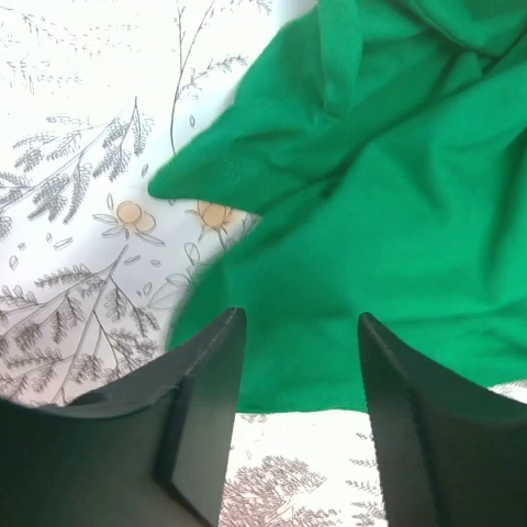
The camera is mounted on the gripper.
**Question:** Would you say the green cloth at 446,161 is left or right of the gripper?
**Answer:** right

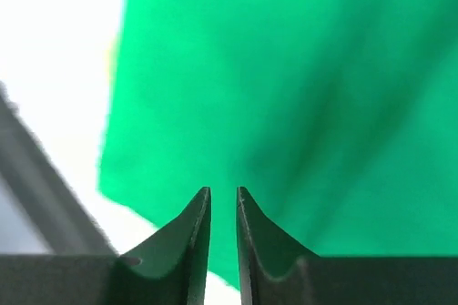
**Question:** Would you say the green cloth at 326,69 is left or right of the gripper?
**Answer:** right

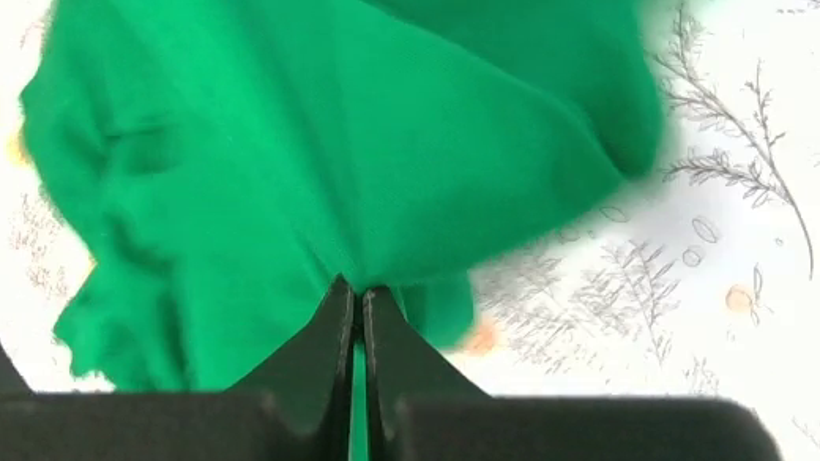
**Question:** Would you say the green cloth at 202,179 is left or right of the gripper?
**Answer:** left

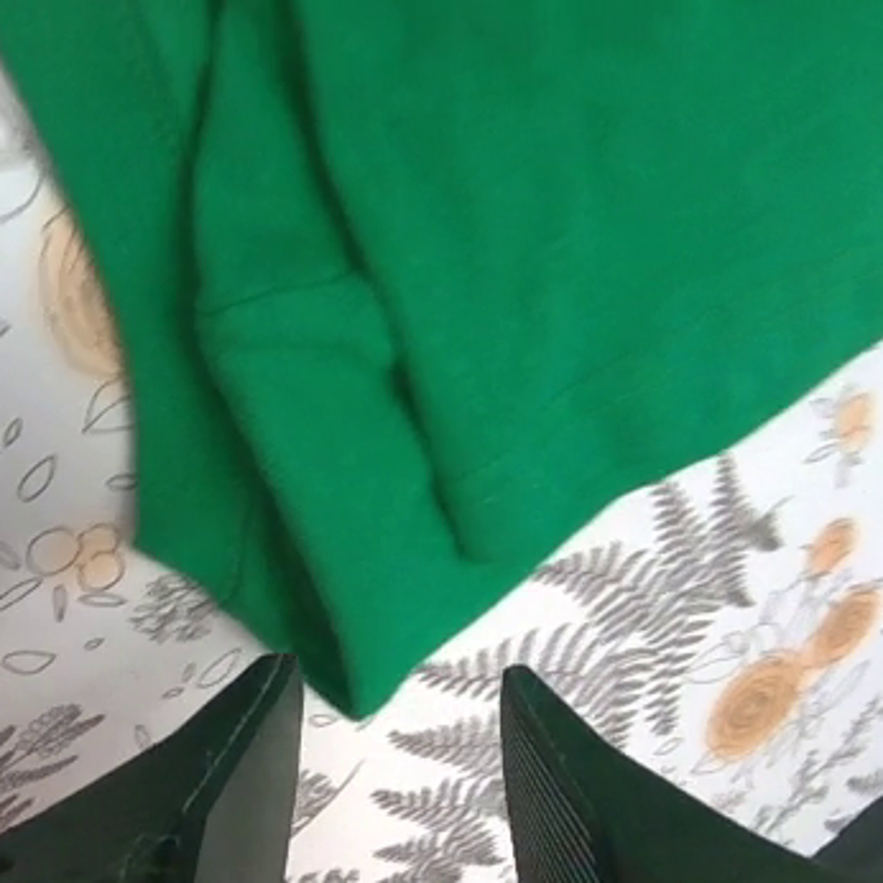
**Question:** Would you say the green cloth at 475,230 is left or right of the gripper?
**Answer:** right

